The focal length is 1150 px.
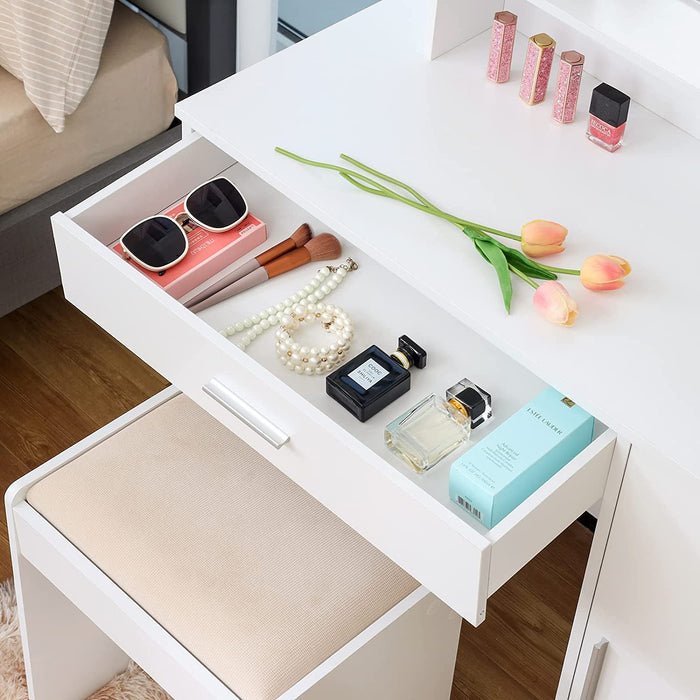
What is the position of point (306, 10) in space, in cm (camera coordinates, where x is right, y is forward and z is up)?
(-7, 186, 55)

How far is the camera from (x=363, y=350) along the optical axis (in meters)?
1.25

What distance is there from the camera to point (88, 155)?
6.24 ft

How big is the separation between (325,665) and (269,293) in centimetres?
41

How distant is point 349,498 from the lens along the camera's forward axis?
1.13m

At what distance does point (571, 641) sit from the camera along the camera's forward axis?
136 cm

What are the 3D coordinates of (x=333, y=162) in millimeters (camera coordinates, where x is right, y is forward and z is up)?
(-18, 1271, 207)

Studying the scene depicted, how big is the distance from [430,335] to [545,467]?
0.81 feet

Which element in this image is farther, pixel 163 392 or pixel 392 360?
pixel 163 392

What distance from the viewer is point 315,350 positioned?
47.8 inches

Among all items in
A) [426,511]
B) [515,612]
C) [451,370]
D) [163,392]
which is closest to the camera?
[426,511]

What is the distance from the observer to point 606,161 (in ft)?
4.21

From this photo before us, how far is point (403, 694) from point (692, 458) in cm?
55

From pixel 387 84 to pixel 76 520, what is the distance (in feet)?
2.06

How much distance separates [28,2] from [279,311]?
2.50 ft

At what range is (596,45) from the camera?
1359 mm

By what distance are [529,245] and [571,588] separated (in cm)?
85

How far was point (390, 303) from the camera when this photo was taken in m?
1.30

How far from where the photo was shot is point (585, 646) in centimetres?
135

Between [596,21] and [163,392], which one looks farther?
[163,392]

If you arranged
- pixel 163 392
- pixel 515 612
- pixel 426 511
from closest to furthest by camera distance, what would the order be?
pixel 426 511
pixel 163 392
pixel 515 612

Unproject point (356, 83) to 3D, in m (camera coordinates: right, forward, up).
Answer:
(0.01, 1.37, 0.32)
